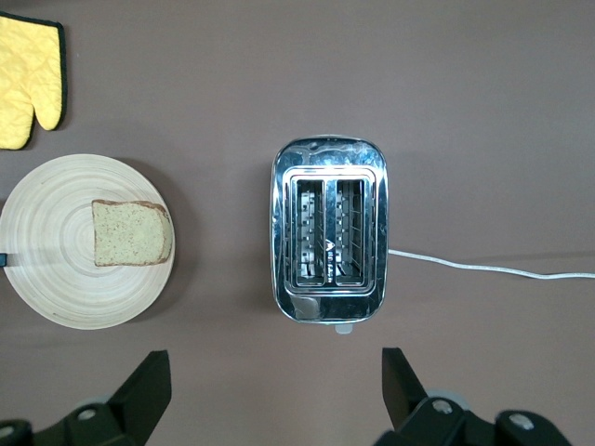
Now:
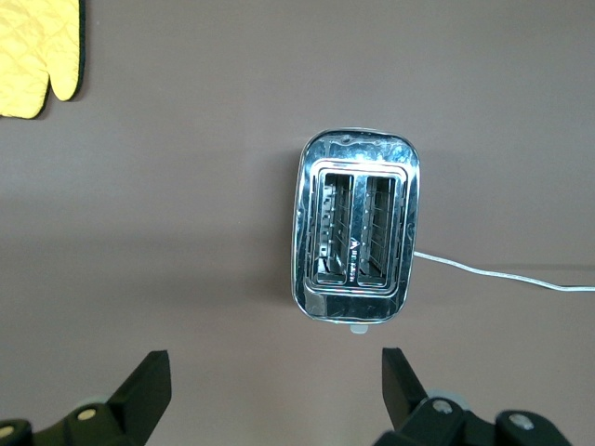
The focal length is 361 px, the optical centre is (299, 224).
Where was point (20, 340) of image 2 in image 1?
[18, 365]
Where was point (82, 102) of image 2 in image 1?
[66, 131]
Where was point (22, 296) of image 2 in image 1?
[18, 322]
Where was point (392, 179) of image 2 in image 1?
[362, 181]
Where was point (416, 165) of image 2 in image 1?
[383, 166]
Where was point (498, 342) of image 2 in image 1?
[486, 334]
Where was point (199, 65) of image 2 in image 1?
[176, 87]
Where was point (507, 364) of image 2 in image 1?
[497, 356]
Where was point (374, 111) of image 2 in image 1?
[345, 118]
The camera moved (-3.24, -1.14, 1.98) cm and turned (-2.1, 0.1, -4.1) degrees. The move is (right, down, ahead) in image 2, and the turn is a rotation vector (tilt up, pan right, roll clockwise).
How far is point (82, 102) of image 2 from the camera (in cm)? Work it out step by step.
Match in image 1: (66, 131)
Lens distortion: small
With the camera's turn undone = (66, 131) rotated by (2.1, -0.1, 4.1) degrees = (70, 100)
Shift in x = 70 - 82 = -12 px
Pixels from centre = 70 - 299 = -229 px
Depth = (focal length × move right - pixels from centre × move ahead) / shift = (361 × (-3.24) - (-229) × 1.98) / (-12) = (-1169.64 - (-453.42)) / (-12) = -716.22 / (-12) = 59.7 cm
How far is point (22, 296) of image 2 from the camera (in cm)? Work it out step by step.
Match in image 1: (18, 322)
Lens distortion: small
With the camera's turn undone = (18, 322) rotated by (2.1, -0.1, 4.1) degrees = (14, 288)
Shift in x = 14 - 22 = -8 px, too small to triangulate
Depth ≈ 64.2 cm
